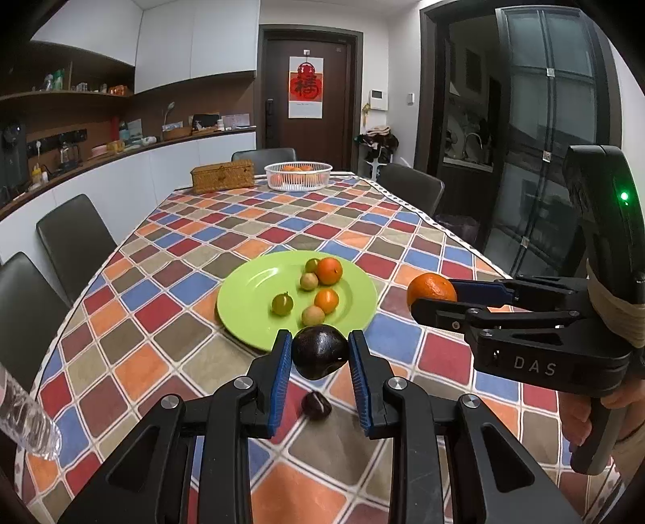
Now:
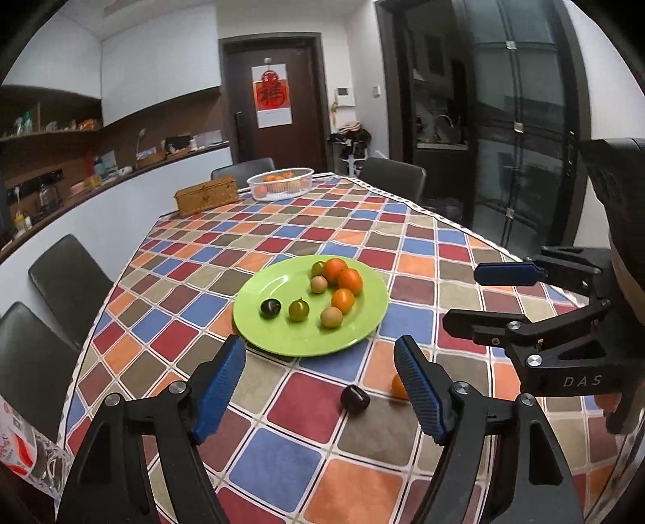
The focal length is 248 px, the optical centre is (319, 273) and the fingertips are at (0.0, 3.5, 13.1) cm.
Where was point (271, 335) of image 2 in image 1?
[249, 325]
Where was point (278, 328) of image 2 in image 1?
[258, 319]
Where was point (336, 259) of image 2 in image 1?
[331, 258]
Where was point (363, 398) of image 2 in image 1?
[324, 406]
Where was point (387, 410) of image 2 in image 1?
[348, 424]
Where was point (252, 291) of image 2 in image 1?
[242, 277]
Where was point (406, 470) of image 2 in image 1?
[352, 491]
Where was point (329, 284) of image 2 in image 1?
[320, 283]
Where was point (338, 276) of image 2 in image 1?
[329, 276]
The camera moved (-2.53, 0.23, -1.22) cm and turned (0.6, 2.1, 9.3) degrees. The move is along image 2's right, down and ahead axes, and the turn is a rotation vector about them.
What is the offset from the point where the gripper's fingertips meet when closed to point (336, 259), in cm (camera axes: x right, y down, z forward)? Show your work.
Match in image 1: (331, 258)
Lens distortion: small
With the camera's turn undone = (331, 258) rotated by (-0.6, -2.1, -9.3) degrees = (320, 260)
Parallax in x = 320 - 336 = -16 px
Pixels from centre = 320 - 319 = 1 px
Depth = (focal length · move right - pixels from centre · move ahead) / parallax = (248 · (-2.53) - 1 · (-1.22)) / (-16) = (-627.44 - (-1.22)) / (-16) = -626.22 / (-16) = 39.1 cm
Right of the camera ≈ 2.5 cm
Down from the camera ≈ -2.3 cm
Offset = (right, down, depth) - fingertips = (2.5, -2.3, 39.1) - (0.0, 3.5, 13.1) = (2.5, -5.8, 26.0) cm
Would the fingertips close on that exact spot? no
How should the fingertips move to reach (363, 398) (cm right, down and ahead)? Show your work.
Match in image 1: (324, 406)
Lens distortion: too large to triangulate
Depth by eye ≈ 21.1 cm
Right of the camera ≈ 4.1 cm
Down from the camera ≈ 11.7 cm
Offset = (right, down, depth) - fingertips = (4.1, 11.7, 21.1) - (0.0, 3.5, 13.1) = (4.1, 8.2, 8.0) cm
Would the fingertips close on that exact spot? no
